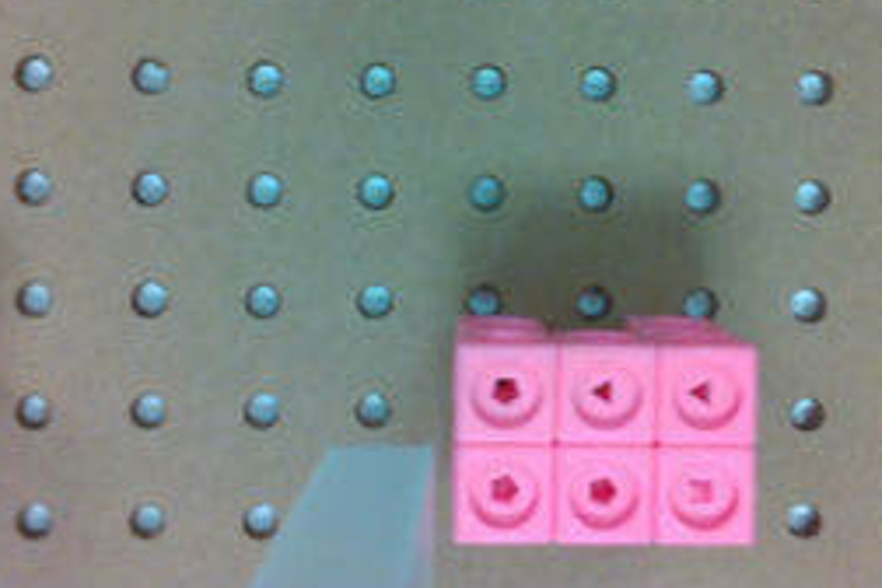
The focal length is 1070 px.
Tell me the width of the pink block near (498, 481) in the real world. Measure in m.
about 0.018 meters

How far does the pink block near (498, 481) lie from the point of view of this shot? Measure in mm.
about 203 millimeters

